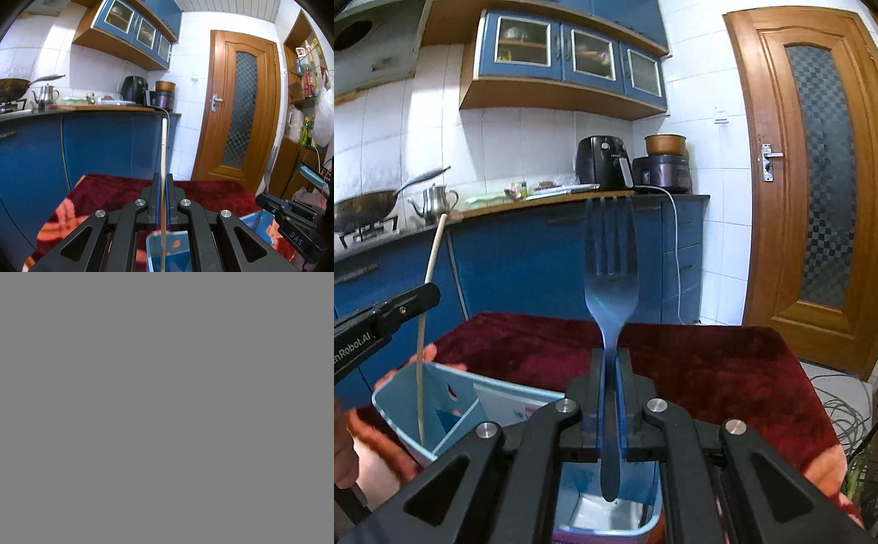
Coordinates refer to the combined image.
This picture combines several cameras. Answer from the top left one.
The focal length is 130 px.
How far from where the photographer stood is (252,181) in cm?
118.6

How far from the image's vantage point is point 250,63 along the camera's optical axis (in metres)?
0.954

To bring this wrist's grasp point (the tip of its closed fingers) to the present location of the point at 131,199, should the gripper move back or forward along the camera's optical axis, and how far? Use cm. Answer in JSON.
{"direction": "forward", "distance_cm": 16.1}

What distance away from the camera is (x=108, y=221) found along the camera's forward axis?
0.064 metres

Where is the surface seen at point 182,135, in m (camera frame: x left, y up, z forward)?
(-0.215, 0.092, 1.506)

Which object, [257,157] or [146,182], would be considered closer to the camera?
[146,182]

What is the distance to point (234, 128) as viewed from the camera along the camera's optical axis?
46.65 inches

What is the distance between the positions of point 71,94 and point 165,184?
105.9 cm

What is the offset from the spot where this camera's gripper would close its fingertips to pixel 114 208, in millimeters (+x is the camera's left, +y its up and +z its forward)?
(111, -111, 119)

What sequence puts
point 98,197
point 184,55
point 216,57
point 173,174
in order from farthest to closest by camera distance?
point 173,174 → point 184,55 → point 216,57 → point 98,197

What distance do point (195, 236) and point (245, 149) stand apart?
4.634ft

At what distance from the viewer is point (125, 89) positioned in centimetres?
102.7

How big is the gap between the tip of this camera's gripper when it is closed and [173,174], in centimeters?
157.0

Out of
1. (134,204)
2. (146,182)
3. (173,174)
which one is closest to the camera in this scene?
(134,204)

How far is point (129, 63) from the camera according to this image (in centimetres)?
120.9

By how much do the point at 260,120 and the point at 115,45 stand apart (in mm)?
1538

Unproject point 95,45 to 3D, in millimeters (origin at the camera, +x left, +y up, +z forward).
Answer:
(548, 787, 703)

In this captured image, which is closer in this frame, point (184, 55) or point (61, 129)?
point (61, 129)

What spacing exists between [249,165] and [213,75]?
40.86 inches

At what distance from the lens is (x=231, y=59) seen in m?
1.017

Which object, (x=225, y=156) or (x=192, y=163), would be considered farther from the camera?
(x=192, y=163)

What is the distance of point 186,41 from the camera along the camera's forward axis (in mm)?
1233

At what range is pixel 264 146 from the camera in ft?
3.532

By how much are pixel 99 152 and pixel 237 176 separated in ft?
4.426

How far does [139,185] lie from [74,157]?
1.144ft

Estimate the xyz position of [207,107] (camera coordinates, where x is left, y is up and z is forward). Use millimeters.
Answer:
(-446, 373, 1266)

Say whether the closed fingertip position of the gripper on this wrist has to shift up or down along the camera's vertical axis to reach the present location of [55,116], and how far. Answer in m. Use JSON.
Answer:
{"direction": "up", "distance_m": 0.134}
